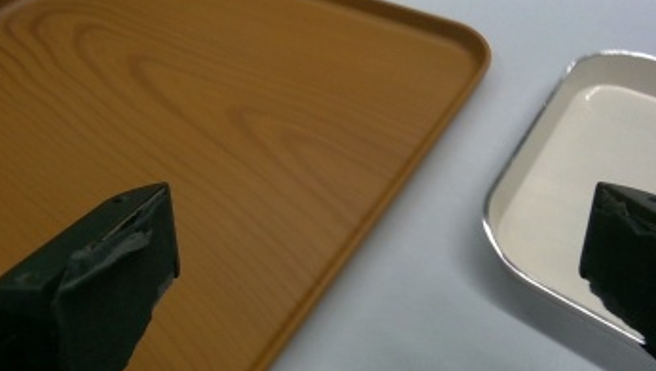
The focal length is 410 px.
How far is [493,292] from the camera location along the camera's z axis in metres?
0.165

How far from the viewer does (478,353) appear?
0.154 m

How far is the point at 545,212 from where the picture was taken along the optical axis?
0.595 feet

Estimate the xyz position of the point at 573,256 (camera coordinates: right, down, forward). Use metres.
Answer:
(0.103, 0.030, 0.169)

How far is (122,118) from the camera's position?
0.251 metres

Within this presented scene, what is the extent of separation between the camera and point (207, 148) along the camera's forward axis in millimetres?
228

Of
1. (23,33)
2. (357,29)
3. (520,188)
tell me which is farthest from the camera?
(23,33)

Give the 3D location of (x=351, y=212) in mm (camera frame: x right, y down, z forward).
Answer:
(11, 13, 192)

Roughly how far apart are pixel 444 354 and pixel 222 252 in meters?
0.103

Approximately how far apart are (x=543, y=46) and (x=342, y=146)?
0.144 metres

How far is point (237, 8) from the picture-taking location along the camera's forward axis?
0.305 m

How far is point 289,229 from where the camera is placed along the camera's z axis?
0.628ft

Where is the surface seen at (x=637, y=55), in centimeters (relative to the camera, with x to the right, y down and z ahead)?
(16.1, -6.7, 20.4)

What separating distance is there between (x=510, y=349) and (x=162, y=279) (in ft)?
0.427

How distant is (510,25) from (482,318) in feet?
0.638

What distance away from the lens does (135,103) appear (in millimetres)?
257

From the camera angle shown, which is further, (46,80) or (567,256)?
(46,80)

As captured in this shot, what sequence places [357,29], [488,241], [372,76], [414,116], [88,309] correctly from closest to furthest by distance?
[88,309]
[488,241]
[414,116]
[372,76]
[357,29]

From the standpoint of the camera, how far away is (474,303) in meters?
0.164

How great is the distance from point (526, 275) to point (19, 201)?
0.817 feet

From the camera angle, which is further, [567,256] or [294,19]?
[294,19]

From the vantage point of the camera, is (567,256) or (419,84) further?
(419,84)

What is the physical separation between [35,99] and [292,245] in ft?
0.694
